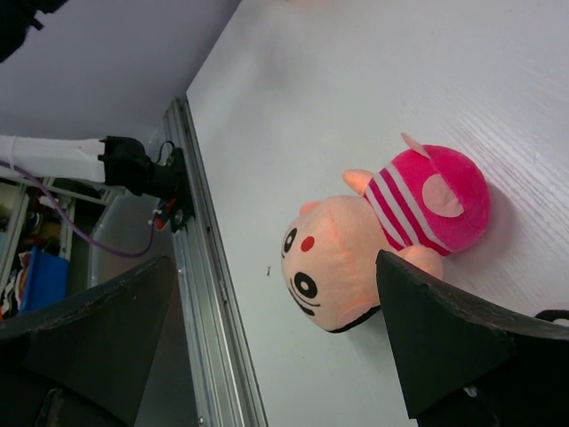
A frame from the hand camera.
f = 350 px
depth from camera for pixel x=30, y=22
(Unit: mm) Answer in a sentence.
In camera coordinates, pixel x=30, y=22 has a depth of 416 millimetres.

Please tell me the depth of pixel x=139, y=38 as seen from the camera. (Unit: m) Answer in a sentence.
Relative to the camera, pixel x=139, y=38 sits at a depth of 0.744 metres.

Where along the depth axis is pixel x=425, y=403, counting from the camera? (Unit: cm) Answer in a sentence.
The camera is separated from pixel x=425, y=403 by 9.9 centimetres.

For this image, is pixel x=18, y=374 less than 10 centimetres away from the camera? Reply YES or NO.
YES.

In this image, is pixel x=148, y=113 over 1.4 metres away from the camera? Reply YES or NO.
NO.

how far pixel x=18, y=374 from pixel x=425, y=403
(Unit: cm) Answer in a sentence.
The actual distance between pixel x=18, y=374 and pixel x=425, y=403 is close to 9.8 centimetres.

